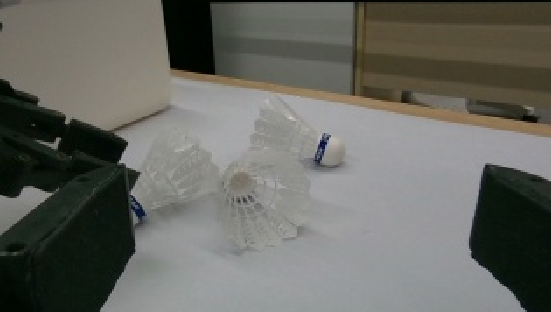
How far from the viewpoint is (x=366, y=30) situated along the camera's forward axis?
1448mm

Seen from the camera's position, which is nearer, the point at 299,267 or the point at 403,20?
the point at 299,267

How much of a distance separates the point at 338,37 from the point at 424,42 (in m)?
0.322

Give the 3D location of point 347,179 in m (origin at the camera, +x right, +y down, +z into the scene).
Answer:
(0.057, 0.019, 0.306)

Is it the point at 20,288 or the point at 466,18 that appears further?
the point at 466,18

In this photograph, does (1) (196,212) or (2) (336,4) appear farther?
(2) (336,4)

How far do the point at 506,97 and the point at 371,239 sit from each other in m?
1.268

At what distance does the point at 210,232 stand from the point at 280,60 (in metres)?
1.526

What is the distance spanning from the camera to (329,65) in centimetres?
156.8

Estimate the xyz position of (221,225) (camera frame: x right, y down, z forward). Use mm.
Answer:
(-36, 46, 254)

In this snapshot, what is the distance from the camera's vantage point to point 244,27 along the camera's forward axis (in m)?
1.751

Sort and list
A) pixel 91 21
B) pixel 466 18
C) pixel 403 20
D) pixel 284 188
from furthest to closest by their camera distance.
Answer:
pixel 403 20
pixel 466 18
pixel 91 21
pixel 284 188

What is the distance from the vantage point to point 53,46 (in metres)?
0.340

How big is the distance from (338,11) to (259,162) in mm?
1355

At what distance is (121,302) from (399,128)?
1.001 feet

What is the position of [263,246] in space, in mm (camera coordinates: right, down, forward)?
(-8, 56, 238)

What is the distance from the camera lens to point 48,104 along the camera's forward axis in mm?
351

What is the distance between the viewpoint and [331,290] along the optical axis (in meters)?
0.203

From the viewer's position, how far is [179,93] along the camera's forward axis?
55.1 centimetres

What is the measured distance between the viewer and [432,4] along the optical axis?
4.201ft

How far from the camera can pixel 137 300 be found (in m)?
0.202

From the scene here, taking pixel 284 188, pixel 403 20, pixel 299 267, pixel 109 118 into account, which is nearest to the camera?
pixel 299 267

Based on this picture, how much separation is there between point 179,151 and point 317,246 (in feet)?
0.376
